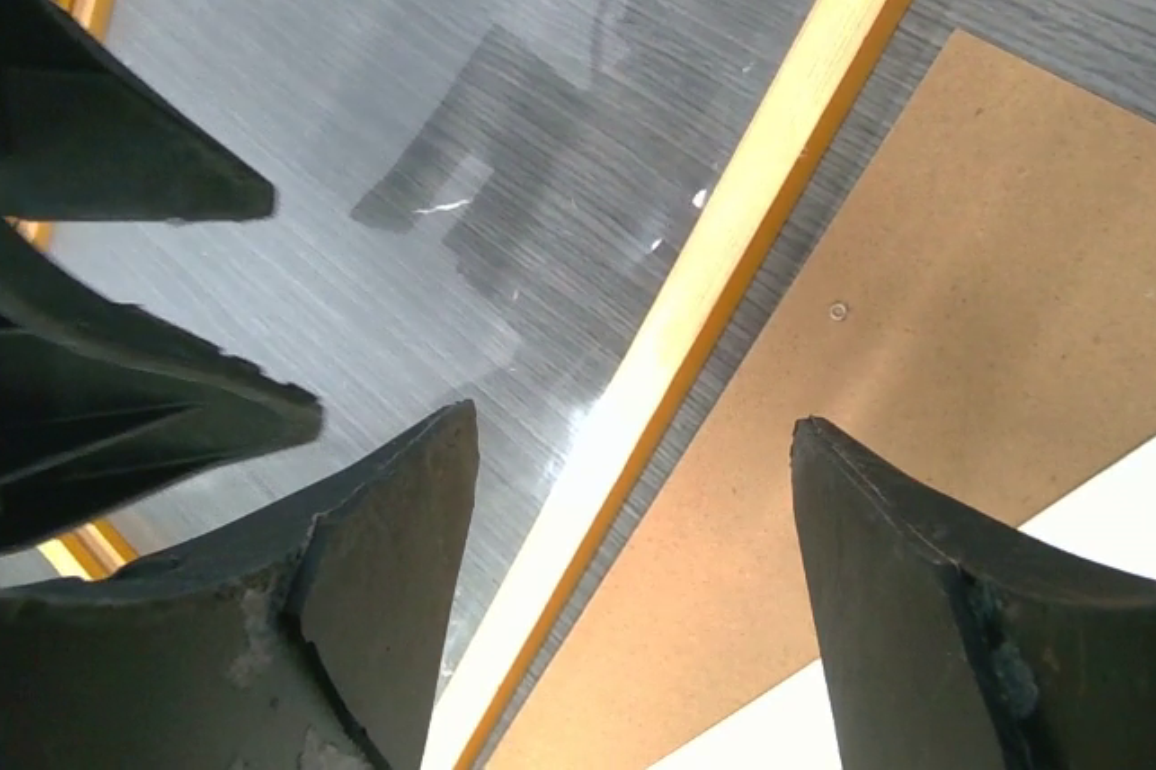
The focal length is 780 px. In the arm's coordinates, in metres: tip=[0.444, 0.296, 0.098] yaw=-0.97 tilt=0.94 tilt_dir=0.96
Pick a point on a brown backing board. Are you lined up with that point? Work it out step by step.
Brown backing board: at (1074, 270)
Spot straight below the gripper: (750, 395)
Error right in the picture ≈ 0.080 m
Error up in the picture ≈ 0.034 m
Picture right, in the arm's axes = (cos(yaw), sin(yaw)) = (cos(-0.97), sin(-0.97)) = (0.565, -0.825)
Picture up, in the arm's axes = (-sin(yaw), cos(yaw)) = (0.825, 0.565)
Move = error right × picture right + error up × picture up = 0.080 × (0.565, -0.825) + 0.034 × (0.825, 0.565) = (0.073, -0.047) m
Goal = tip + move = (0.444, 0.296) + (0.073, -0.047) = (0.517, 0.249) m
Length of the move = √(0.073² + (-0.047)²) = 0.087 m
Lined up (within 0.02 m)? 0.087 ≥ 0.02, so no
